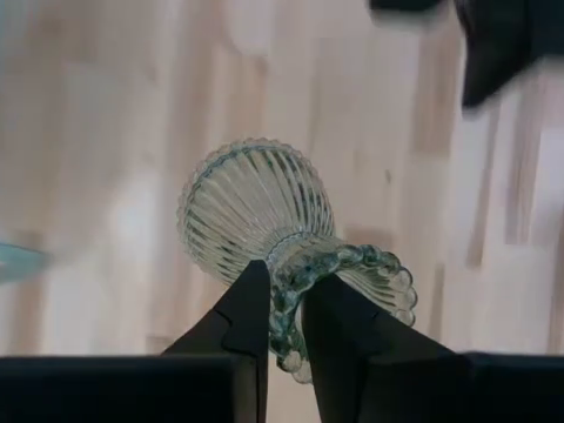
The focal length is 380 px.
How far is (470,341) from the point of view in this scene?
0.38 metres

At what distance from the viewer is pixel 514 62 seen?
229mm

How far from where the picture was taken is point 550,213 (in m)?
0.40

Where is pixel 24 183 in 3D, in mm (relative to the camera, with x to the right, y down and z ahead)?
(-236, -25, 328)

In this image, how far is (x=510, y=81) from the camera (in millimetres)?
242

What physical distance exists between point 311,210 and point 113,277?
0.907 ft

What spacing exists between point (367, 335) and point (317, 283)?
2.6 cm

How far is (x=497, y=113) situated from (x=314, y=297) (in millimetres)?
383

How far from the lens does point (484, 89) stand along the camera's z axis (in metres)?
0.26

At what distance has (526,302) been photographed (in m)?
0.39

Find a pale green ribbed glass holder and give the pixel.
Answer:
[252,212]

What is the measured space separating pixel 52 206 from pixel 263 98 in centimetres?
21.9

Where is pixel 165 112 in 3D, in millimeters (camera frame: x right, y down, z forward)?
(-108, -92, 345)

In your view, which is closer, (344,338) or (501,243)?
(344,338)

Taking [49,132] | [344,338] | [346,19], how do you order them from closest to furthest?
[344,338], [49,132], [346,19]

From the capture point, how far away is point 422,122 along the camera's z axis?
14.89 inches

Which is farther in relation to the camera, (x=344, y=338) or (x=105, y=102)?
(x=105, y=102)

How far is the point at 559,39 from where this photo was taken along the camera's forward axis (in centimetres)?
17.6
